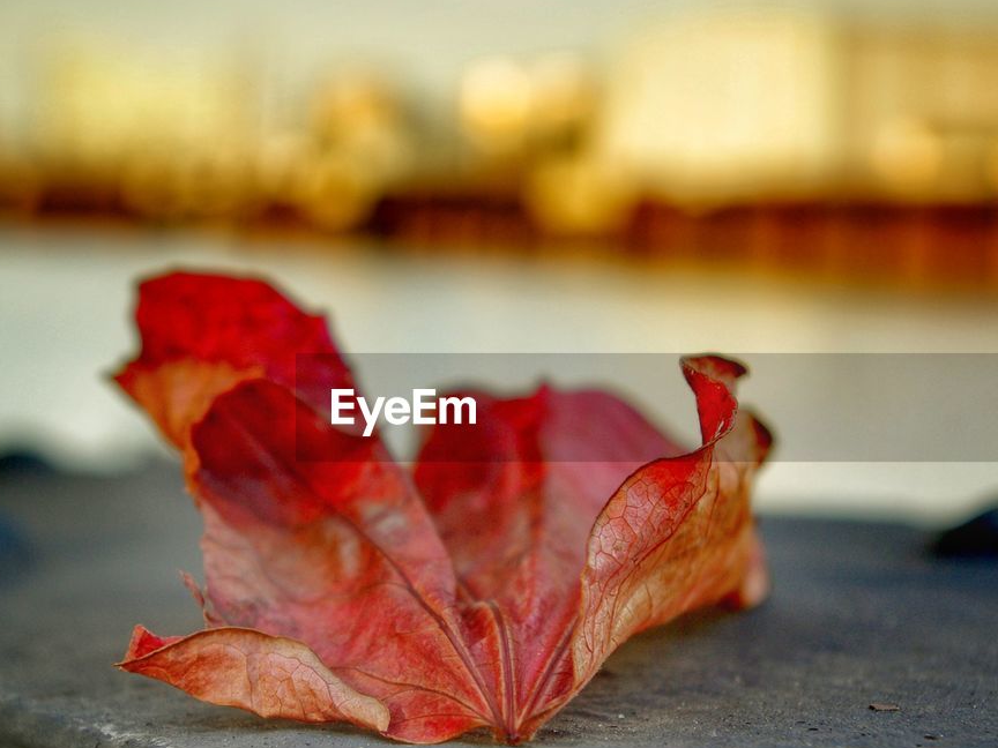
depth of the autumn leaf at (423,535) ... 0.256 m
range offset the point at (462,487) behind the point at (284,709) ... 0.041 m
the point at (289,728) camera depth ... 0.238 m
viewer distance to the point at (284,693) ... 0.234 m
